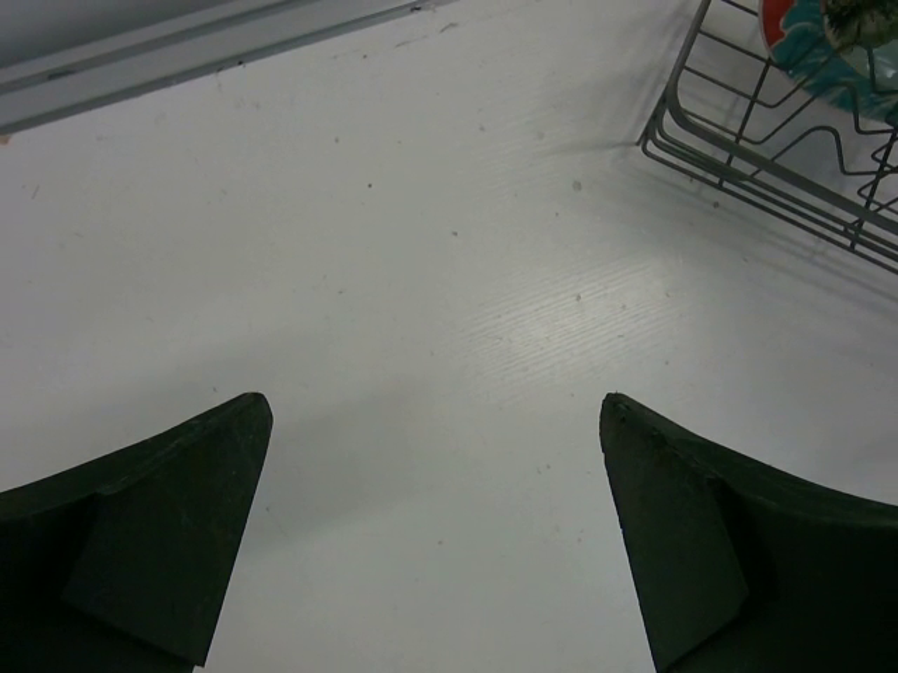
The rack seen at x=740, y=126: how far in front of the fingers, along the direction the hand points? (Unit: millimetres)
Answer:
301 mm more.
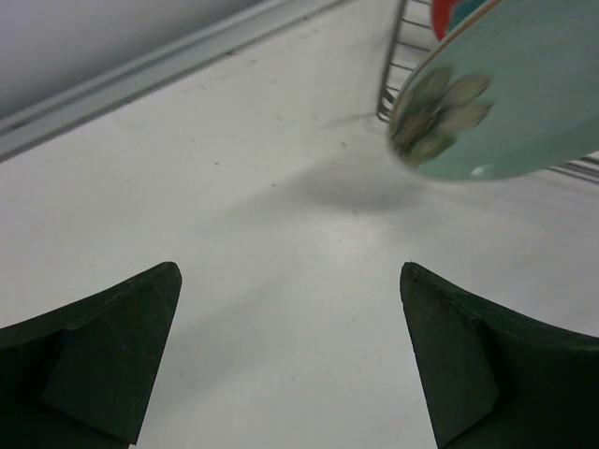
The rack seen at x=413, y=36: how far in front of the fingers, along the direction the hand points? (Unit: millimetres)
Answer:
390 mm more.
